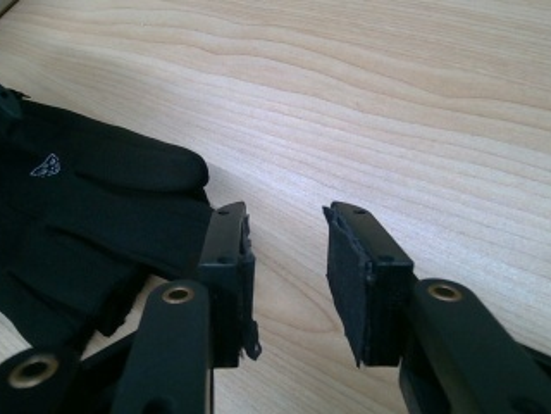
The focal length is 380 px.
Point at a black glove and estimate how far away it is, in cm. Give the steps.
Location: (64, 211)
Opposite edges: (8, 317), (72, 115)
Size in pixels = √((72 − 8)² + (317 − 115)²) = 212 px
True size ≈ 10.8 cm
Distance = focal length × true size / size in pixels = 380 × 10.8 / 212 = 19.4 cm
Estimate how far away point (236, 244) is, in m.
0.081
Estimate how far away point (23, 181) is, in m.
0.195
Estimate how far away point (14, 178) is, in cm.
19.8
